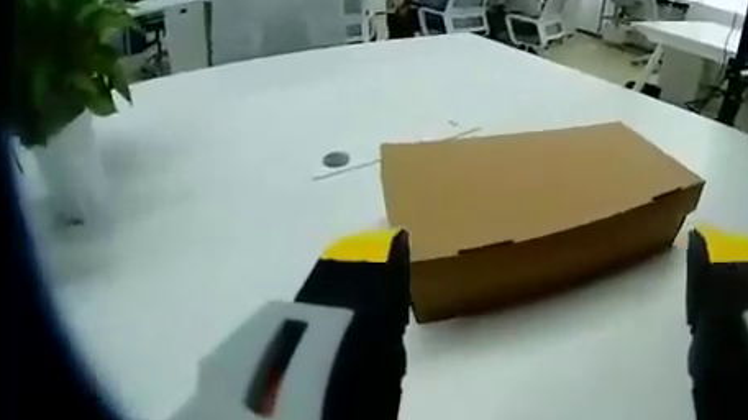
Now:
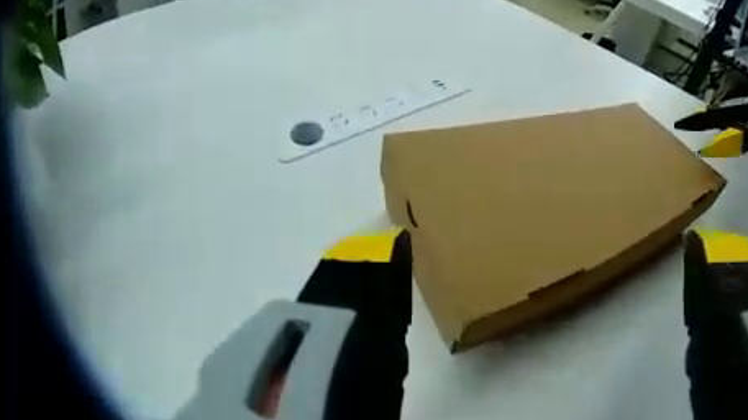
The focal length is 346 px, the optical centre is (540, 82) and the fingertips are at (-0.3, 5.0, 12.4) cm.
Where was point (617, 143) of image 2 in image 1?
[597, 152]
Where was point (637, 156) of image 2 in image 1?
[613, 161]
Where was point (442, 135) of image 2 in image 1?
[433, 146]
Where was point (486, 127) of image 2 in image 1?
[475, 140]
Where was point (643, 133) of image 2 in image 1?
[623, 144]
